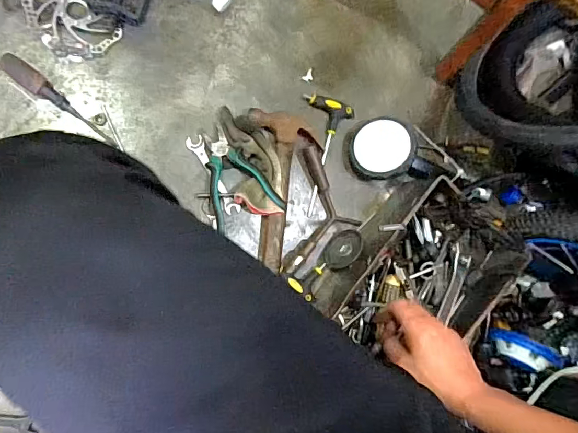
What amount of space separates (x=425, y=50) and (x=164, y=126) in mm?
503

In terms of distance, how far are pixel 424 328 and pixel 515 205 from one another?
0.428m

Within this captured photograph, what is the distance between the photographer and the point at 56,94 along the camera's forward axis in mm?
624

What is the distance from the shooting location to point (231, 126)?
0.687 m

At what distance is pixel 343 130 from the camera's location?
0.757 metres

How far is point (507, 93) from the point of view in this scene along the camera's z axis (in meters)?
0.763

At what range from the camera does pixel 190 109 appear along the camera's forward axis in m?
0.686

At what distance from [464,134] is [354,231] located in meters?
0.291

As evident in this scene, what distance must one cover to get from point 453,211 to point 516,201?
0.131 m

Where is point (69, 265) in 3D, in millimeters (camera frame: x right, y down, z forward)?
(-115, 25, 205)

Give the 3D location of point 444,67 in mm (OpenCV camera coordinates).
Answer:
(277, -272, 778)

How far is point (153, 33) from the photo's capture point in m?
0.661

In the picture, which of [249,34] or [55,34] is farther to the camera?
[249,34]

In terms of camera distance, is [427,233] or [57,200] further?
[427,233]

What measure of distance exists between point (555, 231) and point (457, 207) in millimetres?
183

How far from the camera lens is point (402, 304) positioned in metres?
0.555

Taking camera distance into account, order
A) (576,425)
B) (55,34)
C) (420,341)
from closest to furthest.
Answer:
1. (576,425)
2. (420,341)
3. (55,34)

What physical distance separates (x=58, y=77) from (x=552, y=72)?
89.5 centimetres

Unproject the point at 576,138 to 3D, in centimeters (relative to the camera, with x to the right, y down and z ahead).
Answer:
(43.9, -12.3, 69.9)

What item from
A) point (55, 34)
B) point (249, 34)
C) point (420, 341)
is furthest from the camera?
point (249, 34)

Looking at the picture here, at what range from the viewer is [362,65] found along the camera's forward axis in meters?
0.775

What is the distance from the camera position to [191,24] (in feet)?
2.240

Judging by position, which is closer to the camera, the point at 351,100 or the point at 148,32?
the point at 148,32
